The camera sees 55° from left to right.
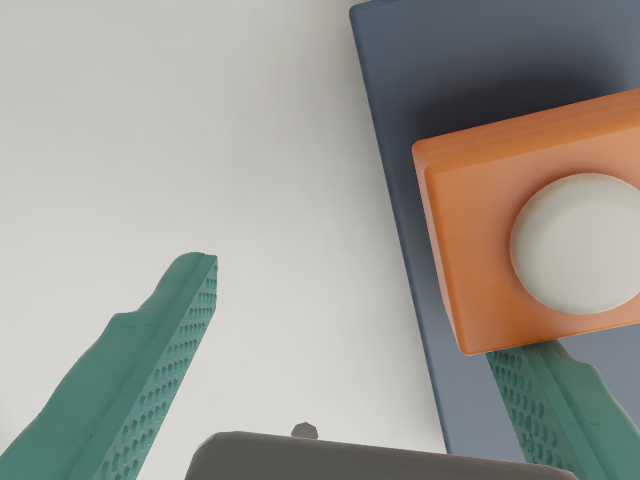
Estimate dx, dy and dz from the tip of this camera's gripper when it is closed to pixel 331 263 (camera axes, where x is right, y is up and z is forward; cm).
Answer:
(-0.5, 0.8, 3.3)

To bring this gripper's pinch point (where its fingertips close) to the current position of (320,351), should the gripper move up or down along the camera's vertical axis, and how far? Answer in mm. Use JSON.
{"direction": "down", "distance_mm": 23}

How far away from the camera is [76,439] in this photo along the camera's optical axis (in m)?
0.09

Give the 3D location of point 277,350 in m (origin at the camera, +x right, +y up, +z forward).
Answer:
(-0.015, -0.038, 0.212)

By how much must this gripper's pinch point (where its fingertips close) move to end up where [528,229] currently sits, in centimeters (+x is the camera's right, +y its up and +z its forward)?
(3.1, 1.8, -5.2)

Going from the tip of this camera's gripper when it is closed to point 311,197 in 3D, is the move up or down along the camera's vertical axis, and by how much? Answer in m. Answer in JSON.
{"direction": "up", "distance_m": 0.029}

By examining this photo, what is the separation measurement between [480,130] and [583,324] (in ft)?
0.15

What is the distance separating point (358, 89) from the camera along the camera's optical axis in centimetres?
18.1

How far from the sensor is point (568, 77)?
0.15 meters

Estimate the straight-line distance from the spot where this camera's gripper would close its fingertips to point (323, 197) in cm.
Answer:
3.9

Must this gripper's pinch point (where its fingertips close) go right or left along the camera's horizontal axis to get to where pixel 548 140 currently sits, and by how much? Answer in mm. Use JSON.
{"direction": "right", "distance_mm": 35}

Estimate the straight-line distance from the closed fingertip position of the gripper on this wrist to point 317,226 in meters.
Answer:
0.04

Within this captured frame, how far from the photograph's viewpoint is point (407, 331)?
207mm

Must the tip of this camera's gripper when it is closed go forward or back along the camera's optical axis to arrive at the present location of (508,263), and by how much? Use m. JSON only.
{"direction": "back", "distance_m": 0.042}

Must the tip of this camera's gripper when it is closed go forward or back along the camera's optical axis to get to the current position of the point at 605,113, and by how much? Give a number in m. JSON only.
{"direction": "back", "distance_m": 0.045}

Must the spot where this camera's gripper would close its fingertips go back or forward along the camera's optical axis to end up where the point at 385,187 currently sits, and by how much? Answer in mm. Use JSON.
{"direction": "forward", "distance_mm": 23}

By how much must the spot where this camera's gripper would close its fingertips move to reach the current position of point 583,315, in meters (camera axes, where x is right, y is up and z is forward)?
(0.047, 0.000, -0.039)

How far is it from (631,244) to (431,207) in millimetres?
38

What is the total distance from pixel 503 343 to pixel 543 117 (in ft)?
0.16

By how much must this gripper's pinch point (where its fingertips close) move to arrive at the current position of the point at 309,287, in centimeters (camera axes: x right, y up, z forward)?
(-1.2, 0.0, 3.6)
